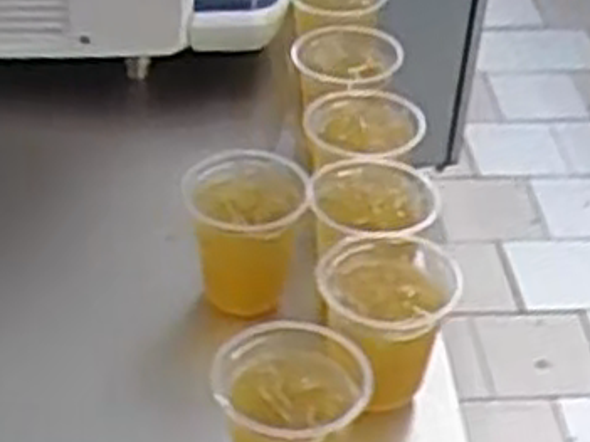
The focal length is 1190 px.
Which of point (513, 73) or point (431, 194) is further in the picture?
point (513, 73)

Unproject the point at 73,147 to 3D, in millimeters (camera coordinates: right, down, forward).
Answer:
(-216, -72, 1149)

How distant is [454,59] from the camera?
1.84m

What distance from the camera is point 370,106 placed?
91.6 centimetres

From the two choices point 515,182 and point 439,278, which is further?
point 515,182

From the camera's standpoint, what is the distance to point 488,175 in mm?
2296

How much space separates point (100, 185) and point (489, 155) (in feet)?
4.31

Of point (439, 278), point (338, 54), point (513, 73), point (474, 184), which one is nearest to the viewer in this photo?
point (439, 278)

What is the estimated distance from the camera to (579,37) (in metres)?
2.71

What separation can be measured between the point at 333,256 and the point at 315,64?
0.27 m

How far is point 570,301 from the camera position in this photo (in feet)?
6.90

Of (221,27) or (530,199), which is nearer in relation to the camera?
(221,27)

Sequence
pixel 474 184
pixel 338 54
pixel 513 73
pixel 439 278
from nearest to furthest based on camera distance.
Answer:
pixel 439 278 < pixel 338 54 < pixel 474 184 < pixel 513 73

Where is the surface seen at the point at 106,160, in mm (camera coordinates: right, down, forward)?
(-186, -60, 1168)

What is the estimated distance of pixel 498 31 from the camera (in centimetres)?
260.8

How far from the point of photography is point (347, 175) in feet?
2.77

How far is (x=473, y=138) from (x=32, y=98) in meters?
1.46

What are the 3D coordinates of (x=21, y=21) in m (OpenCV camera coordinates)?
(-0.247, -0.180, 1.060)

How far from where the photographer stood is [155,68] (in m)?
1.09

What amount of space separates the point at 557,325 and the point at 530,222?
0.23 meters

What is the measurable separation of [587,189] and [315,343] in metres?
1.71

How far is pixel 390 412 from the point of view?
0.79m

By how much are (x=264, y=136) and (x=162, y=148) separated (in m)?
0.10
